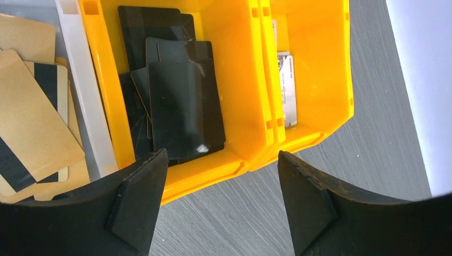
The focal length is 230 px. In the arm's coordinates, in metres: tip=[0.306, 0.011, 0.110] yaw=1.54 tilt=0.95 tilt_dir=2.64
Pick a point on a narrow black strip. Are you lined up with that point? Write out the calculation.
Narrow black strip: at (14, 173)
Spot straight below the gripper: (178, 143)
Gap right in the image: about -0.116 m
Gap up in the image: about -0.013 m
Image right, in the arm's axes = (cos(yaw), sin(yaw)) = (cos(1.54), sin(1.54)) = (0.031, 1.000)
Image up, in the arm's axes = (-sin(yaw), cos(yaw)) = (-1.000, 0.031)
Move = gap right * image right + gap up * image up = -0.116 * (0.031, 1.000) + (-0.013) * (-1.000, 0.031) = (0.009, -0.116) m
Goal = tip + move = (0.306, 0.011) + (0.009, -0.116) = (0.315, -0.105) m
Distance to move = sqrt(0.009^2 + (-0.116)^2) = 0.116 m
Lined up (within 0.02 m)? 0.116 >= 0.02, so no
